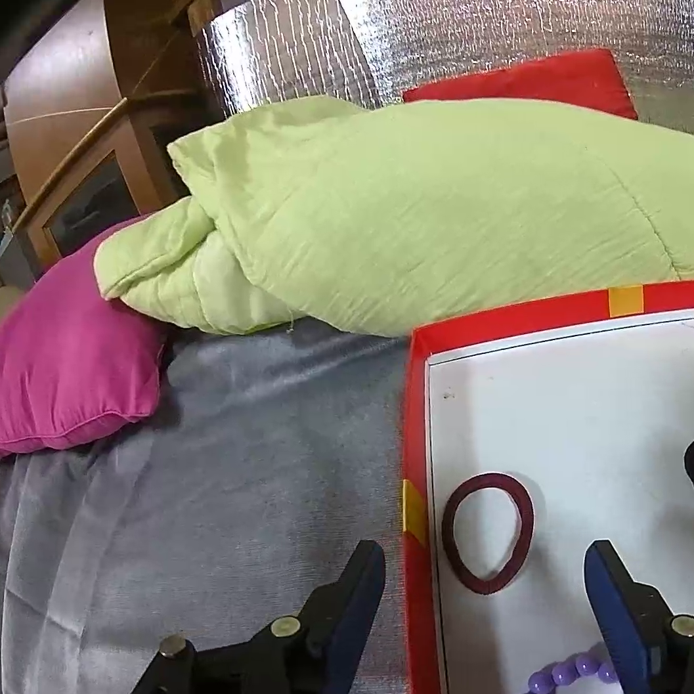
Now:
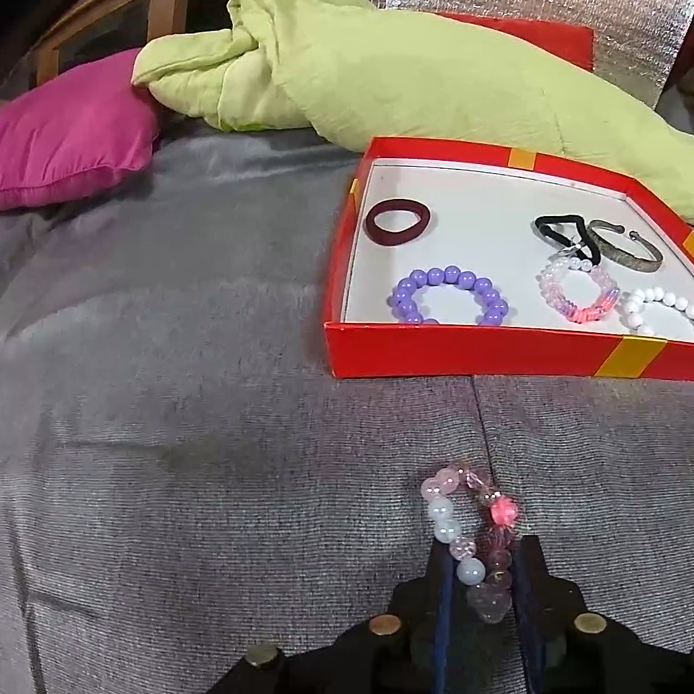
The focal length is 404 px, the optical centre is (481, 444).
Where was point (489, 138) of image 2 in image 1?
[571, 281]
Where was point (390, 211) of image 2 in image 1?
[472, 495]
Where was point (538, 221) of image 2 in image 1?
[690, 463]
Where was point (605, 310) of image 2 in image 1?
out of view
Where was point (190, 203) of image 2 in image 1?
[220, 457]
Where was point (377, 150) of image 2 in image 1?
[426, 346]
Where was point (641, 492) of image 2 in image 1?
out of view
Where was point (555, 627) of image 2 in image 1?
on the gripper
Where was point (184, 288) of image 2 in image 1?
hidden
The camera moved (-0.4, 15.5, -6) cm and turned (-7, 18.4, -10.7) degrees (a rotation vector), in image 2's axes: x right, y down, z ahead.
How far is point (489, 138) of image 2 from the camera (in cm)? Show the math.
In image 1: (571, 281)
Lens distortion: too large to triangulate
Estimated depth ≈ 29.4 cm
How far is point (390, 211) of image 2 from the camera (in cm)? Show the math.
In image 1: (472, 495)
Lens distortion: too large to triangulate
Estimated depth ≈ 24.0 cm
